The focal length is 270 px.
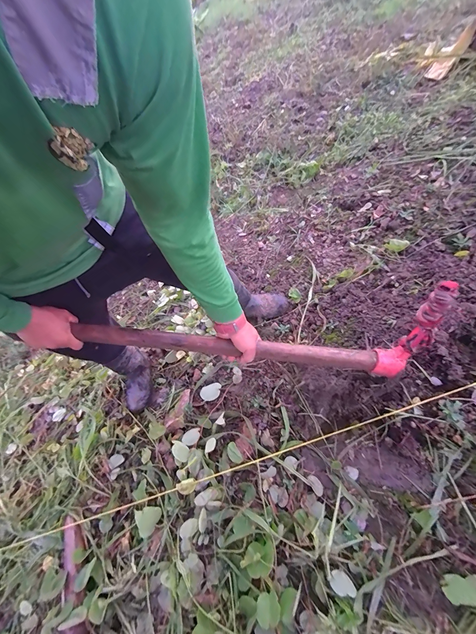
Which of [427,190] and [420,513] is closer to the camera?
[420,513]

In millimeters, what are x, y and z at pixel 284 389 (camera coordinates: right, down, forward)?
(145, 229, 835)

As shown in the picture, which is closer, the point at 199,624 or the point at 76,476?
the point at 199,624

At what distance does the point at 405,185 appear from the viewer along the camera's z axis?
4.217 feet

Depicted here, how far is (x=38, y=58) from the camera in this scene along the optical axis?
15.8 centimetres

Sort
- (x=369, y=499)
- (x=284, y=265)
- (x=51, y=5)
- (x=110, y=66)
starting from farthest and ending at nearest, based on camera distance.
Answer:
(x=284, y=265) > (x=369, y=499) > (x=110, y=66) > (x=51, y=5)

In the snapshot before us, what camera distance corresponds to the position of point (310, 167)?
1.804 meters

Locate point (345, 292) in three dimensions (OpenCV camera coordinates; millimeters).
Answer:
(404, -93, 996)

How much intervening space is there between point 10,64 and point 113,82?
0.187ft

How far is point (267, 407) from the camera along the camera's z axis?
2.778 ft

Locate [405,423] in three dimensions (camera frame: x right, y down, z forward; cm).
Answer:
(42.3, 27.0, 67.2)

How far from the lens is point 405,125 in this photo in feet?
5.558

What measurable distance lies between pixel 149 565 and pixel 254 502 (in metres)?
0.304

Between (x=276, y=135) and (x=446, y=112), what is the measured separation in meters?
1.111

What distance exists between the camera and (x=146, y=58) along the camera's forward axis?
181 millimetres

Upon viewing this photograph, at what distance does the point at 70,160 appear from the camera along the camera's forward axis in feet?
0.732

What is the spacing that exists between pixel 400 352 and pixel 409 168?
48.40 inches

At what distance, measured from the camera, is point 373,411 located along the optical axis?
703 mm

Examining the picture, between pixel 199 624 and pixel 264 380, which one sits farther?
pixel 264 380

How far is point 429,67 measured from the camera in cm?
184.6

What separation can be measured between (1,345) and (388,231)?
9.004ft

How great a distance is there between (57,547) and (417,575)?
0.975 metres

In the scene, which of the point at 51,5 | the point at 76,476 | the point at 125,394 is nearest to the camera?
the point at 51,5
